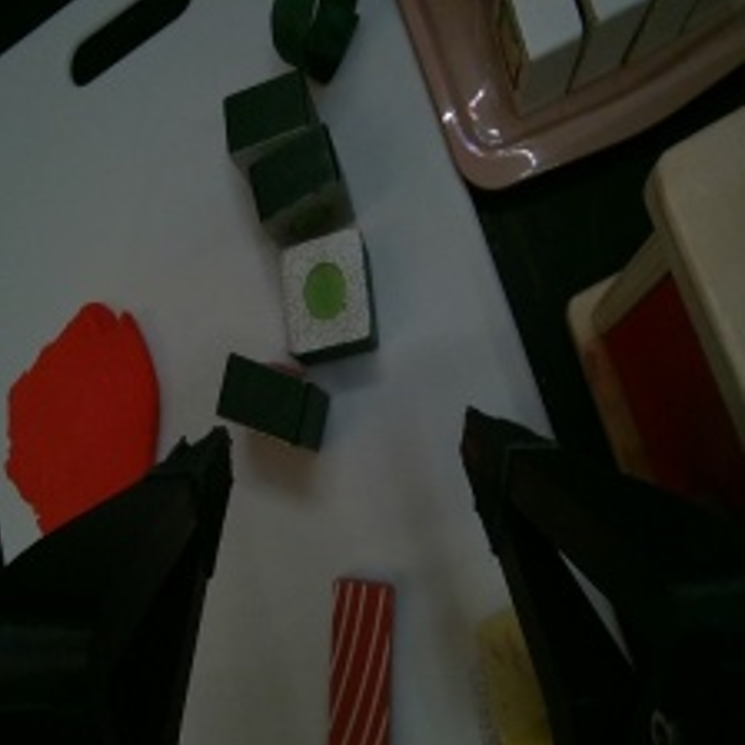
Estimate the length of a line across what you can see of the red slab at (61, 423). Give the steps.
Actual size ≈ 8.5 cm
Endpoints: (7, 457), (151, 368)
Size in the image = √((151 − 7)² + (457 − 368)²) = 169 px
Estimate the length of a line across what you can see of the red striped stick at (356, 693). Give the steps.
Actual size ≈ 2.4 cm
Endpoints: (329, 692), (389, 695)
Size in the image = √((389 − 329)² + (695 − 692)²) = 60 px
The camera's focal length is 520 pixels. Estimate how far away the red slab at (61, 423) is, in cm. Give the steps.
Depth = focal length × actual size / size in the image = 520 × 8.5 / 169 = 26.2 cm
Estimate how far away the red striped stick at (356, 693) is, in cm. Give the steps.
Depth = focal length × actual size / size in the image = 520 × 2.4 / 60 = 20.8 cm
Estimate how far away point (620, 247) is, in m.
0.211
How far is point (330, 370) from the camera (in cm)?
23.1
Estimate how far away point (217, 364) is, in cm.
24.4
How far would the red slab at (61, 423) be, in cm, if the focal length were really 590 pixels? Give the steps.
Depth = focal length × actual size / size in the image = 590 × 8.5 / 169 = 29.7 cm
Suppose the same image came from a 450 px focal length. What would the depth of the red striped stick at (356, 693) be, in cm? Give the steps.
Depth = focal length × actual size / size in the image = 450 × 2.4 / 60 = 18.0 cm
